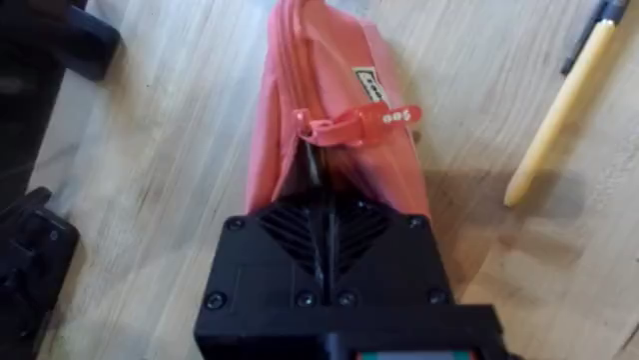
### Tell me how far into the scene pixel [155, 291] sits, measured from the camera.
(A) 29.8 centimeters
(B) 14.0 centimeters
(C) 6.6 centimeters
A

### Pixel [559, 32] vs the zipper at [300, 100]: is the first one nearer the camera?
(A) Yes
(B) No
B

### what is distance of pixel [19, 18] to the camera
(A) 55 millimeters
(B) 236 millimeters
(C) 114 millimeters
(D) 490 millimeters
B

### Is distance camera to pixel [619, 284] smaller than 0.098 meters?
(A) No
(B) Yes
A

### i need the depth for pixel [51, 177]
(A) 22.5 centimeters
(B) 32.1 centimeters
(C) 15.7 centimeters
B

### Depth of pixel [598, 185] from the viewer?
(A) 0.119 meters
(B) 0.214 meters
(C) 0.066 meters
B

